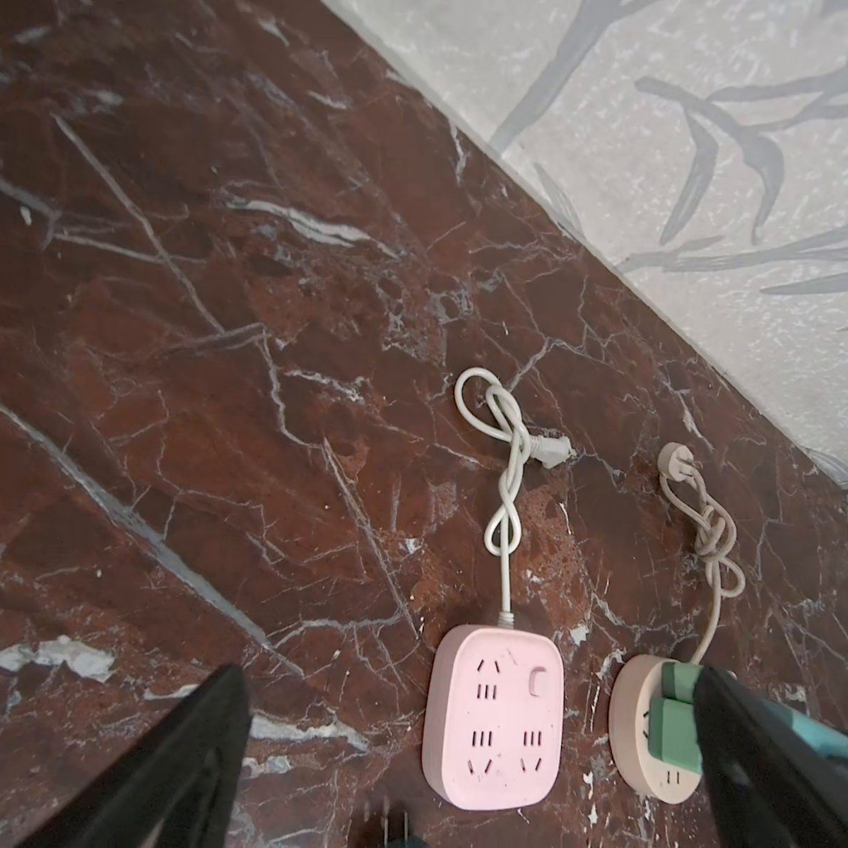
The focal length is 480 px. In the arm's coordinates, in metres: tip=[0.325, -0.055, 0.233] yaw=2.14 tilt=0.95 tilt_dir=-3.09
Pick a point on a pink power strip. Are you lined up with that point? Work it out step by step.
Pink power strip: at (494, 704)
Going straight down, the gripper lands at: (243, 631)
Offset right in the image ≈ 0.152 m
Offset up in the image ≈ -0.047 m
Image right, in the arm's axes = (cos(yaw), sin(yaw)) = (cos(2.14), sin(2.14)) = (-0.539, 0.842)
Image up, in the arm's axes = (-sin(yaw), cos(yaw)) = (-0.842, -0.539)
Move = offset right · image right + offset up · image up = 0.152 · (-0.539, 0.842) + (-0.047) · (-0.842, -0.539) = (-0.042, 0.153) m
Goal = tip + move = (0.325, -0.055) + (-0.042, 0.153) = (0.283, 0.098) m
Distance to move = √((-0.042)² + 0.153²) = 0.159 m
Lined up (within 0.02 m)? 0.159 ≥ 0.02, so no
